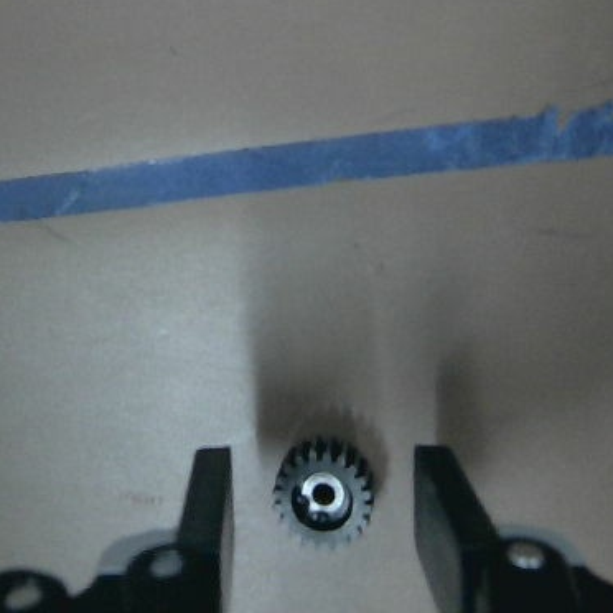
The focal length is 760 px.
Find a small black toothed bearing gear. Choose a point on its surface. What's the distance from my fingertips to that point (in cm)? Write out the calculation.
Where the fingertips would meet: pixel (323, 498), depth ≈ 16.0 cm
Small black toothed bearing gear: pixel (322, 490), depth ≈ 16.5 cm
Ahead = object depth − fingertip depth = 16.5 − 16.0 = 0.5 cm
Right of the fingertips ≈ 0.0 cm
Down from the fingertips ≈ 0.0 cm
Distance = √(ahead² + right² + down²) = √(0.5² + 0.0² + 0.0²) = 0.5 cm
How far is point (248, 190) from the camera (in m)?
0.170
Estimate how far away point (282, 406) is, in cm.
17.1
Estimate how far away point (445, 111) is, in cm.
16.3
